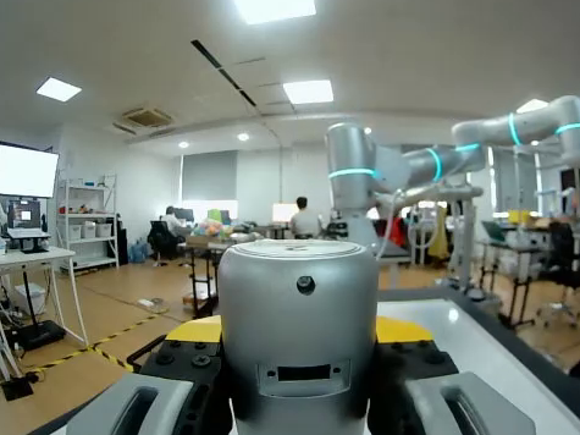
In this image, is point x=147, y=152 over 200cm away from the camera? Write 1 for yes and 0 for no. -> 1
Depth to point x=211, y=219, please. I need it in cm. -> approx. 242cm
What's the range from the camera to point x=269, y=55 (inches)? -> approx. 91in
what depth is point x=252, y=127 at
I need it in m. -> approx. 4.34m
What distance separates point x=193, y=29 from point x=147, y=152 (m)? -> approx. 4.08m
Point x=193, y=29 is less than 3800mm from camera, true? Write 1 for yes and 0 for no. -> 1
